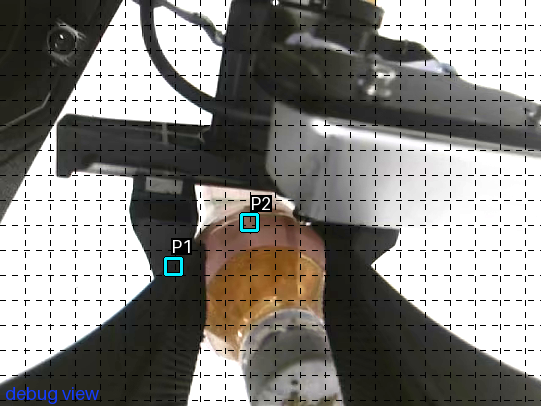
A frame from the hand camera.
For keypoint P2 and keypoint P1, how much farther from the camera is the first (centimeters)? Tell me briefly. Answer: Keypoint P2 is farther by 5.8 cm.
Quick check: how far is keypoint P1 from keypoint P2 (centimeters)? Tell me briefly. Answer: Approximately 6.1 cm.
